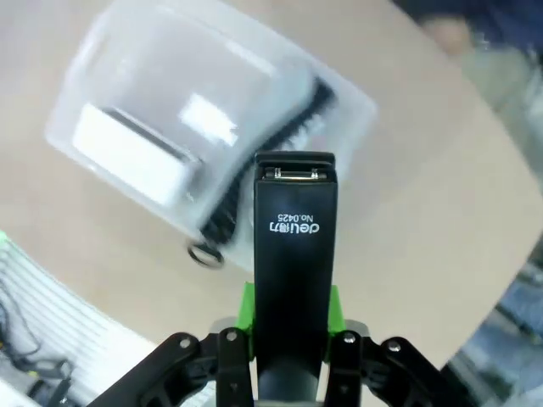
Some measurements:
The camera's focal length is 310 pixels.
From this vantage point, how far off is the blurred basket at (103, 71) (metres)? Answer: 0.324 meters
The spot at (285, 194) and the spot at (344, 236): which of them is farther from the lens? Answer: the spot at (344, 236)
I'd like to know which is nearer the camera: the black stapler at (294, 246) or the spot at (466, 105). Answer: the black stapler at (294, 246)
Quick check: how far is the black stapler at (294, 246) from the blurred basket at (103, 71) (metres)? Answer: 0.368 meters
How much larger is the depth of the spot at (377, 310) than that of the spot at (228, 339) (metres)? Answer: 0.332 meters
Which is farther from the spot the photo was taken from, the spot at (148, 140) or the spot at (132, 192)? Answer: the spot at (132, 192)
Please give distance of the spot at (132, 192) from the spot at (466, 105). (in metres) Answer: 0.479 meters
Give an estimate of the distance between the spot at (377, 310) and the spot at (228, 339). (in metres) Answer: 0.391 meters
